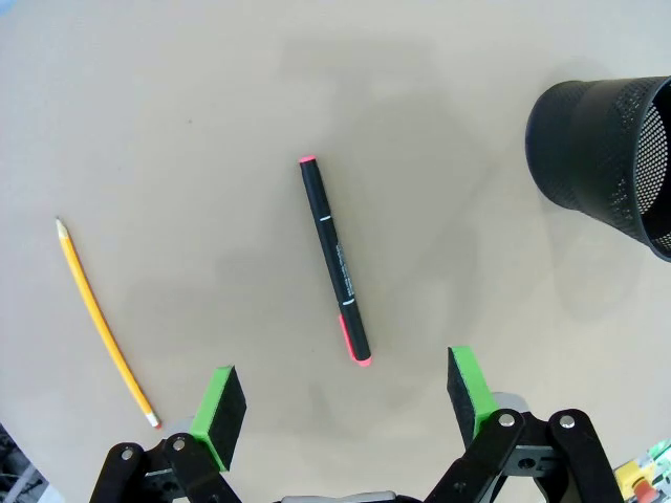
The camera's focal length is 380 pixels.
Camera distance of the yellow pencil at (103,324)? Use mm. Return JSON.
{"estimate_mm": 241}
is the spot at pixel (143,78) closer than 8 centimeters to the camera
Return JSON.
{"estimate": false}
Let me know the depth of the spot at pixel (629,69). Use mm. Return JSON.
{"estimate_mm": 176}
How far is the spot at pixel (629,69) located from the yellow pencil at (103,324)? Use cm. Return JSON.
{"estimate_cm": 41.2}
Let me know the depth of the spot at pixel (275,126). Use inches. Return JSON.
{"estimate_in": 7.8}
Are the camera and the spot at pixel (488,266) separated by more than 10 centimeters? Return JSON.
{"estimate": true}
